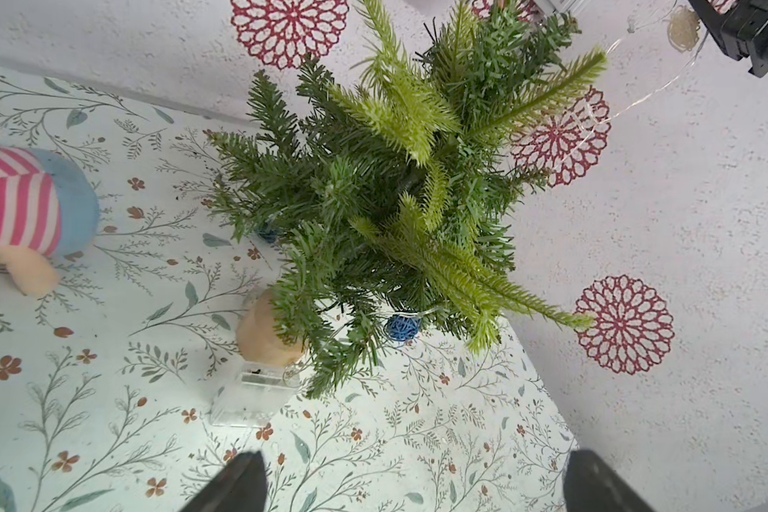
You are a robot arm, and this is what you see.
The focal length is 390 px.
To grasp the blue ball at pixel (403, 328), the jaws have to slide left.
The range from the camera to the blue ball at pixel (403, 328) is 13.7 inches.
